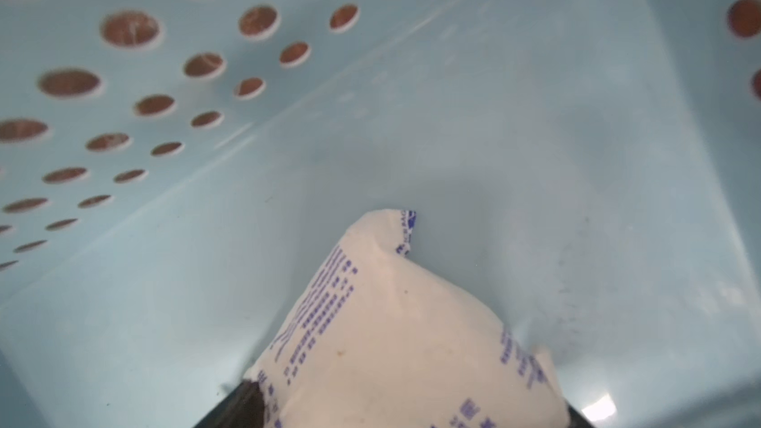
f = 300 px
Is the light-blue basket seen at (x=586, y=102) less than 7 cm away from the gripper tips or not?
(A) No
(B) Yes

A

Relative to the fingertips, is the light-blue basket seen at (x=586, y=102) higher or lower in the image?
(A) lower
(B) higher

B

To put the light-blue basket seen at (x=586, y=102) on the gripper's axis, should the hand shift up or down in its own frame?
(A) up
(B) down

A

